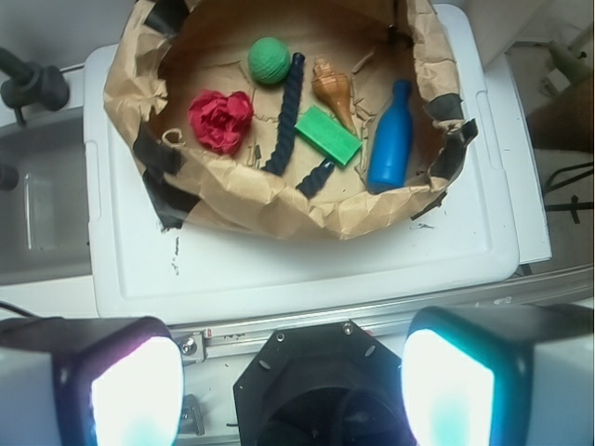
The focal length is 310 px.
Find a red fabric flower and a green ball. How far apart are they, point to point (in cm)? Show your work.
Red fabric flower: pixel (219, 118), depth ≈ 27.0 cm
Green ball: pixel (270, 60), depth ≈ 27.7 cm
Gap across the image ≈ 7.2 cm
Depth gap = 27.7 − 27.0 = 0.7 cm
Total distance = √(gap across the image² + depth gap²) = √(7.2² + 0.7²) = 7.2 cm
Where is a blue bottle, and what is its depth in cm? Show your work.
Location: (390, 144)
Edge pixels: (375, 133), (411, 139)
Size in pixels = √((411 − 375)² + (139 − 133)²) = 36 px
Real size ≈ 3.3 cm
Distance from the camera = focal length × real size ÷ size in pixels = 310 × 3.3 ÷ 36 = 28.4 cm
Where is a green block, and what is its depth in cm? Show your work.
Location: (327, 134)
Edge pixels: (303, 115), (354, 156)
Size in pixels = √((354 − 303)² + (156 − 115)²) = 65 px
Real size ≈ 6.2 cm
Distance from the camera = focal length × real size ÷ size in pixels = 310 × 6.2 ÷ 65 = 29.6 cm
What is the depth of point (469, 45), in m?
0.313
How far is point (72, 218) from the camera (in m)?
0.322
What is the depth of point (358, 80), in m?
0.304
